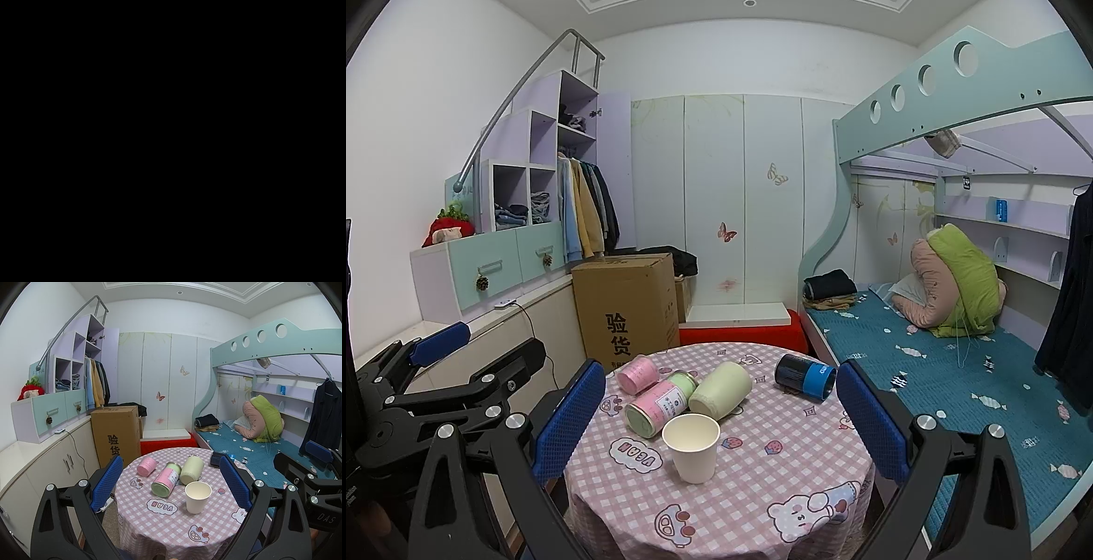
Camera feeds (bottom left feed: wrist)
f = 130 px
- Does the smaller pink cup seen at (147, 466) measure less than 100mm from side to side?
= Yes
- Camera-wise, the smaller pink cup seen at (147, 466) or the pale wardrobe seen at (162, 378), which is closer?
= smaller pink cup
